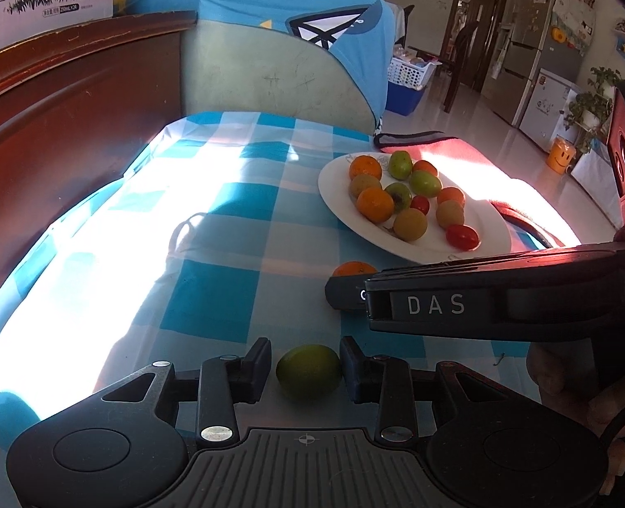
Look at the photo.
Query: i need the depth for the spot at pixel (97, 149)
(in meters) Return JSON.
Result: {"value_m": 0.241}
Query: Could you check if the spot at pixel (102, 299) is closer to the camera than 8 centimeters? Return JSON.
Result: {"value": false}
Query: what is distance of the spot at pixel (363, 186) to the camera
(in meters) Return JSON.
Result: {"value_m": 0.269}
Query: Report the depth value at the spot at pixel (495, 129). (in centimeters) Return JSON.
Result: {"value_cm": 206.2}
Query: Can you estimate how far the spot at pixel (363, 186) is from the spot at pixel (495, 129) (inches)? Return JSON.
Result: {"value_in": 98.8}
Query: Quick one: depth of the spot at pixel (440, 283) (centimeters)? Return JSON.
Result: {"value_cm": 8.2}
